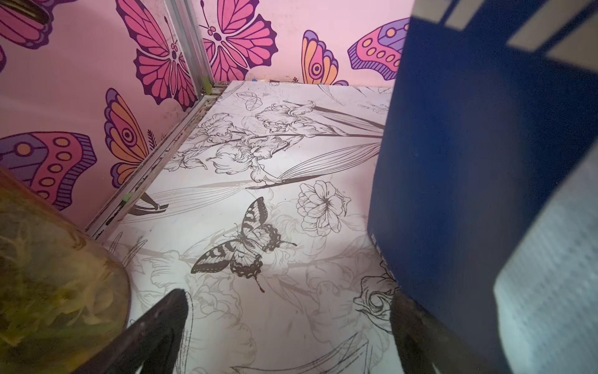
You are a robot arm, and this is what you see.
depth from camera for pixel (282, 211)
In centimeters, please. It's about 21.5 cm away.
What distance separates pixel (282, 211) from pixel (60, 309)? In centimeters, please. approx 15.8 cm
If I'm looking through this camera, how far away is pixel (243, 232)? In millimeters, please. About 202 mm.
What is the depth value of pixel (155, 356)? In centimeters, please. Pixel (155, 356) sits about 7.2 cm away.
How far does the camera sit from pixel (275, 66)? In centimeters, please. Somewhere near 42.7 cm.
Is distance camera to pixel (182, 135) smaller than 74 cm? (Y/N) Y
